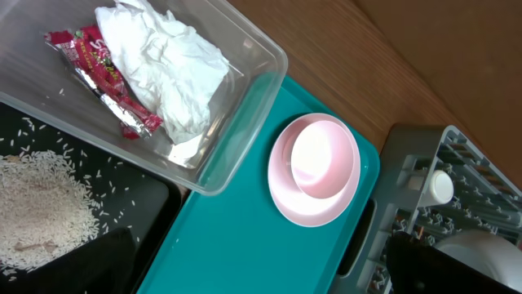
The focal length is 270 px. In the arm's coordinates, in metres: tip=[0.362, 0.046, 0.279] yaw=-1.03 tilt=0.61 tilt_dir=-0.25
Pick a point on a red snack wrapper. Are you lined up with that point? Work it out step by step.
Red snack wrapper: pixel (82, 44)
Going straight down, the gripper lands at: (171, 170)
Error right in the image ~ -0.085 m
Error up in the image ~ 0.132 m
Image right, in the arm's axes = (cos(yaw), sin(yaw)) = (cos(-1.03), sin(-1.03)) = (0.515, -0.857)
Image up, in the arm's axes = (-sin(yaw), cos(yaw)) = (0.857, 0.515)
Move = error right * image right + error up * image up = -0.085 * (0.515, -0.857) + 0.132 * (0.857, 0.515) = (0.069, 0.141) m
Target = tip + move = (0.362, 0.046) + (0.069, 0.141) = (0.431, 0.187) m
Distance to move = sqrt(0.069**2 + 0.141**2) = 0.157 m
Lined up (within 0.02 m)? 0.157 >= 0.02, so no
